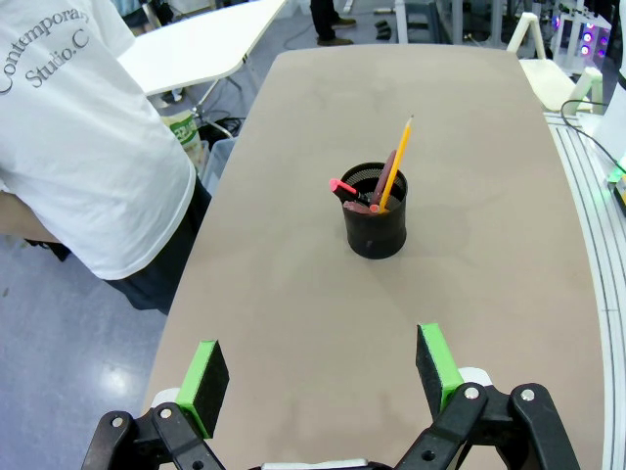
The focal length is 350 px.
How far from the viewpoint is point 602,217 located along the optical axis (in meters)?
0.566

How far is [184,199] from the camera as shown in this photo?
66.6 centimetres

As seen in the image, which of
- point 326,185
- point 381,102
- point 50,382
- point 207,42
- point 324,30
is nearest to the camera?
point 326,185

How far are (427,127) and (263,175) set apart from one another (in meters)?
0.302

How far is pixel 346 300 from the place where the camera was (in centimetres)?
44.9

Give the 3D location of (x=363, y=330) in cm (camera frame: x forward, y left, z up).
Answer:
(42.4, -5.9, -10.8)

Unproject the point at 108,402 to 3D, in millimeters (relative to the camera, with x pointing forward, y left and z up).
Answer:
(1410, 1017, -787)

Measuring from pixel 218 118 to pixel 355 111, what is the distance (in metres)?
2.007

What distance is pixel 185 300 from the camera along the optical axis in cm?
49.6

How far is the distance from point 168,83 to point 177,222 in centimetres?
51.5

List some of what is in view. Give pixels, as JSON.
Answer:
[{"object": "yellow-orange pencil", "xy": [395, 162]}]

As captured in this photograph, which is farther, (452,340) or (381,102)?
(381,102)

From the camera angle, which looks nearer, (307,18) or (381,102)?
(381,102)

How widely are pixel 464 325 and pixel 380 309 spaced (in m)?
0.108

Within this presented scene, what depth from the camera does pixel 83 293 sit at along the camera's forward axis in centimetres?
180.9

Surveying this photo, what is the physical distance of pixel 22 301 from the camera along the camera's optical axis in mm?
1902

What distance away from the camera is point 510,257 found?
431 mm

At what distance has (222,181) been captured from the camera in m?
0.611
